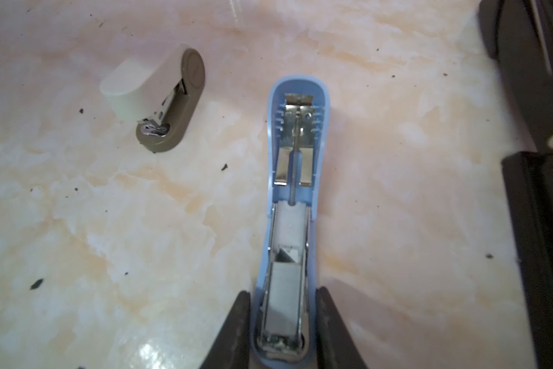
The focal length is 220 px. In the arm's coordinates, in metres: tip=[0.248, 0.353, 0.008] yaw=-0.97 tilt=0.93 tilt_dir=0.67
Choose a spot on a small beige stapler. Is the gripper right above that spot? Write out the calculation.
Small beige stapler: at (158, 95)
Spot straight below the gripper: (278, 302)
Gap right in the picture ≈ -0.063 m
Gap up in the picture ≈ 0.094 m
Picture right, in the arm's axes = (cos(yaw), sin(yaw)) = (cos(-0.97), sin(-0.97)) = (0.565, -0.825)
Picture up, in the arm's axes = (-sin(yaw), cos(yaw)) = (0.825, 0.565)
Move = gap right × picture right + gap up × picture up = -0.063 × (0.565, -0.825) + 0.094 × (0.825, 0.565) = (0.042, 0.105) m
New position = tip + move = (0.248, 0.353) + (0.042, 0.105) = (0.290, 0.458) m
Length of the move = √(0.042² + 0.105²) = 0.113 m
Lined up (within 0.02 m)? 0.113 ≥ 0.02, so no
